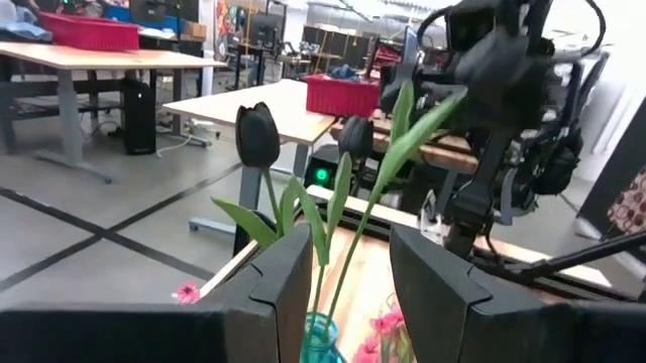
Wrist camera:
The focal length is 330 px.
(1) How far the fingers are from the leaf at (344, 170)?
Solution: Something like 20.6 cm.
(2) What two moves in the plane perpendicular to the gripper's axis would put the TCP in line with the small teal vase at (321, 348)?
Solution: You'd move 1.4 cm left and 19.9 cm down.
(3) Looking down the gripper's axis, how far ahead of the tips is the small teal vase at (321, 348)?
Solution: Roughly 14.3 cm.
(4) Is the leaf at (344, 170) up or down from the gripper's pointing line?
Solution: Move down.
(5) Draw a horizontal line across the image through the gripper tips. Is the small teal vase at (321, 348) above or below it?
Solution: In the image, the small teal vase at (321, 348) is below the gripper tips.
